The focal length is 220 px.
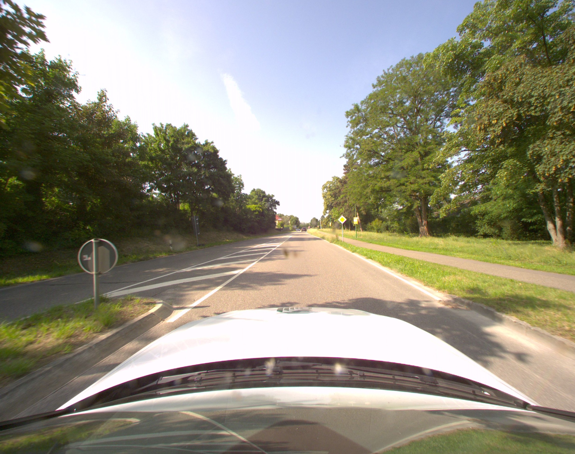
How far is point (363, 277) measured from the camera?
22.0 feet

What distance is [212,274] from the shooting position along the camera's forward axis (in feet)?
24.1

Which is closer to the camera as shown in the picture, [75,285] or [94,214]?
[75,285]

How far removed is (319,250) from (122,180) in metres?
13.7

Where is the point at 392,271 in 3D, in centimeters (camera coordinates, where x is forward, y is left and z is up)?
(752, -354, -159)

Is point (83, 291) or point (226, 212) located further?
point (226, 212)

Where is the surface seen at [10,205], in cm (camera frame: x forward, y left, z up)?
(1117, 1458, 103)

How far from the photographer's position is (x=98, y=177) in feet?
44.0

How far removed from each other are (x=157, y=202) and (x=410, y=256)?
23068 mm

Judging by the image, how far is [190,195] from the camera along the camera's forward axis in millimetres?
26860

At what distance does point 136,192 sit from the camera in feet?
49.6

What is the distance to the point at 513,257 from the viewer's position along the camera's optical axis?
30.4 ft

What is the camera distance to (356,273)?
24.2 feet

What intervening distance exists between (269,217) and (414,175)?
137 feet

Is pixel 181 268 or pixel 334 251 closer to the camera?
pixel 181 268

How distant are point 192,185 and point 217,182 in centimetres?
254

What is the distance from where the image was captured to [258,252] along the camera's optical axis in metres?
13.7

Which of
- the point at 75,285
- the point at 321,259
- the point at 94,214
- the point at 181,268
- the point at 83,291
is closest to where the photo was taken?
the point at 83,291

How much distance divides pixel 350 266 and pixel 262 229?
4996cm

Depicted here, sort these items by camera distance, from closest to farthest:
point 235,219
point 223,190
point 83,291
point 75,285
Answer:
point 83,291 < point 75,285 < point 223,190 < point 235,219

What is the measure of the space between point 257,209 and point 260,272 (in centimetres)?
4359

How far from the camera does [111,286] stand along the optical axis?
620 cm

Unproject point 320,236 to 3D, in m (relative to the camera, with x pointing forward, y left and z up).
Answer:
(33.79, -4.54, -1.72)
